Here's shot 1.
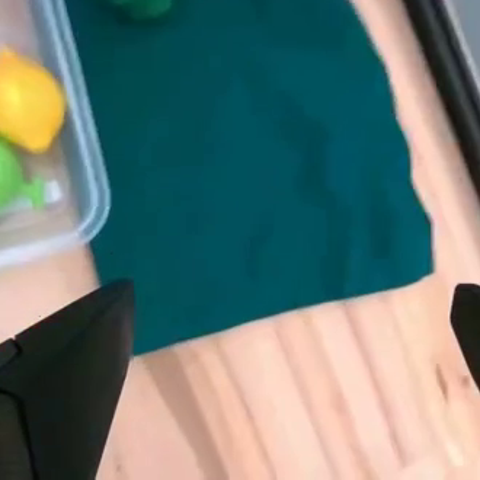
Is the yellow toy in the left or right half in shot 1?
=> Left.
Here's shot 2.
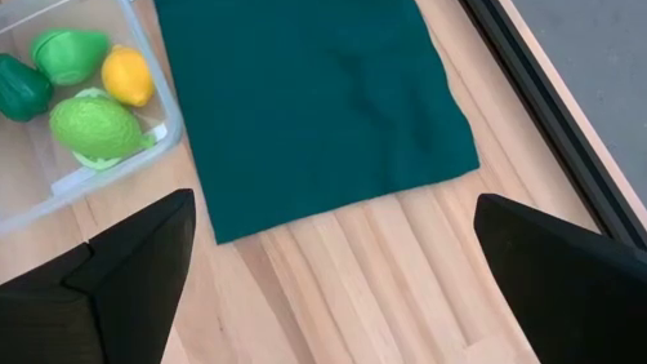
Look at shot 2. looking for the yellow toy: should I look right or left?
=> Left.
